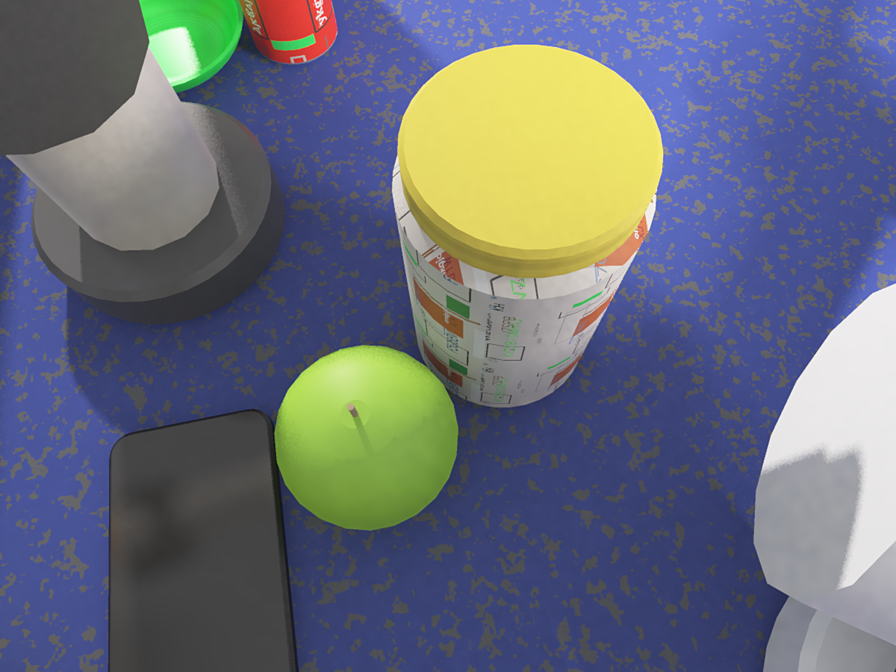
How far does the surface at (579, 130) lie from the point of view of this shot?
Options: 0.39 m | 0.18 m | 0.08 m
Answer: 0.18 m
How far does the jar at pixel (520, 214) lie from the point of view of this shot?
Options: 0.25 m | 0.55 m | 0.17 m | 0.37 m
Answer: 0.17 m
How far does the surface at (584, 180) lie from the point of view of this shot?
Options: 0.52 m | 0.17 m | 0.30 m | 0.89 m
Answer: 0.17 m
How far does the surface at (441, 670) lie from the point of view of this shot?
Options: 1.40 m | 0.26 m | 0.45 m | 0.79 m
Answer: 0.26 m
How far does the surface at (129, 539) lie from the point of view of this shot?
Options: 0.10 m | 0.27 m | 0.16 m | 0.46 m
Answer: 0.27 m
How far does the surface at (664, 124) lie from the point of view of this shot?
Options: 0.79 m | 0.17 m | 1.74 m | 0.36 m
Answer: 0.36 m
